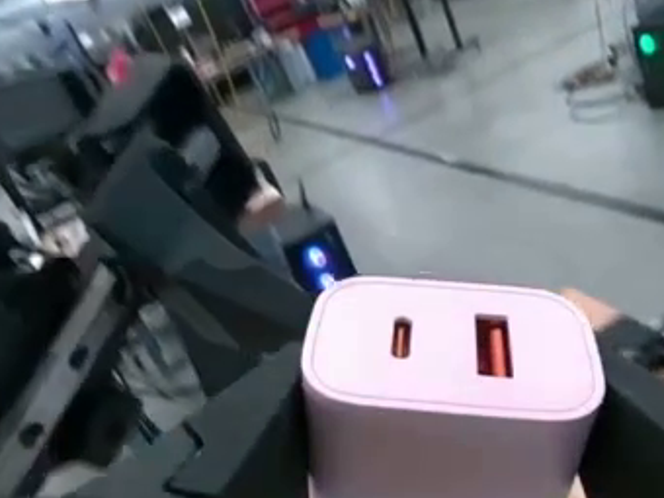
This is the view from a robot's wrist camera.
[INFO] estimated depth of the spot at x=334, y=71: 6430 millimeters
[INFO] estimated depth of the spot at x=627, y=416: 77 millimeters
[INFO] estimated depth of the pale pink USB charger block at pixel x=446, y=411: 79 millimeters
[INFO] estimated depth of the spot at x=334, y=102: 6537 millimeters
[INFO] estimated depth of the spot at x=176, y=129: 189 millimeters
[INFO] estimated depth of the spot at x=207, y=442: 70 millimeters
